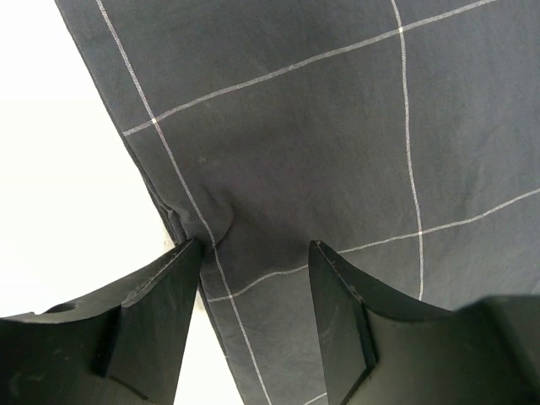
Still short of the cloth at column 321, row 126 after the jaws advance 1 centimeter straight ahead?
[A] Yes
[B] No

[A] Yes

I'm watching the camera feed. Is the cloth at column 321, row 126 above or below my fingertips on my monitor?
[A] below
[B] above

[B] above

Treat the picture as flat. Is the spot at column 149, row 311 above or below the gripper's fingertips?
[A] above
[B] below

[B] below

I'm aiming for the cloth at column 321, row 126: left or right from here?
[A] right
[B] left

[A] right

